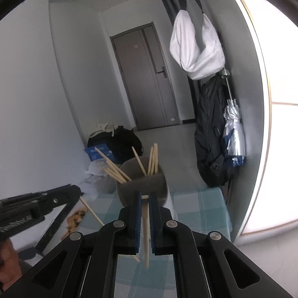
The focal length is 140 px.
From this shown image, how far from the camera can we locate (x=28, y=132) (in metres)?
0.793

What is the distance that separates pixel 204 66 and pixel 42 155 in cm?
121.4

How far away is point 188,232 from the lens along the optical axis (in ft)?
0.222

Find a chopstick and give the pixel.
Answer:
[146, 231]

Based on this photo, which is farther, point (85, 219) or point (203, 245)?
point (85, 219)

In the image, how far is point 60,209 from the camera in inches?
38.15

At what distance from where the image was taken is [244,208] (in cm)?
41.0

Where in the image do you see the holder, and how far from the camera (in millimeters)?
[142, 185], 307 millimeters

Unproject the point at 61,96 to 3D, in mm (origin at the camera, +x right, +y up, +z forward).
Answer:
(-856, 537, 1145)

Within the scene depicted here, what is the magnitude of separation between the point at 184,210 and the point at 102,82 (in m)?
2.126

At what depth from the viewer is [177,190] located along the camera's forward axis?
1.043 metres

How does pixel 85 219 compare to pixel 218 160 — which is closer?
pixel 85 219

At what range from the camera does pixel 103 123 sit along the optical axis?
1540 mm

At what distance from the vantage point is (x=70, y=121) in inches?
49.40

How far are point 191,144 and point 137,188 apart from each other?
1.494 metres

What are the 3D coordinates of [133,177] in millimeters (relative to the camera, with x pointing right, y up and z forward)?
(-37, -67, 332)

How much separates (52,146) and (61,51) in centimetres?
110.1

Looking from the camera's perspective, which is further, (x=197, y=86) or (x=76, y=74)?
(x=76, y=74)

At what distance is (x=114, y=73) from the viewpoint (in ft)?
7.474
